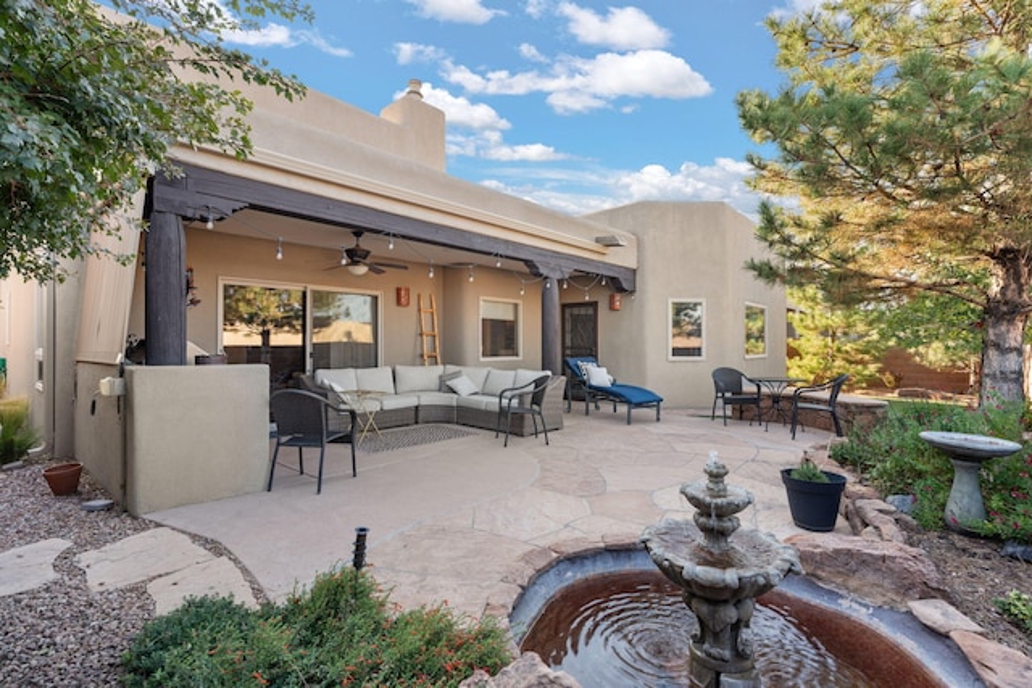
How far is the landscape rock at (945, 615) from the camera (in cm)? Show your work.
Edges: (907, 603), (984, 630)
Physical span ≈ 34.1 cm
Span in pixels = √((984 − 907)² + (630 − 603)²) = 82 px
Focal length ≈ 500 px
Distance = focal length × physical span / span in pixels = 500 × 34.1 / 82 = 207.9 cm
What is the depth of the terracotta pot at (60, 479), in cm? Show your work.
Edges: (43, 473), (81, 473)
Physical span ≈ 31.5 cm
Span in pixels = 81 − 43 = 38 px
Distance = focal length × physical span / span in pixels = 500 × 31.5 / 38 = 414.5 cm
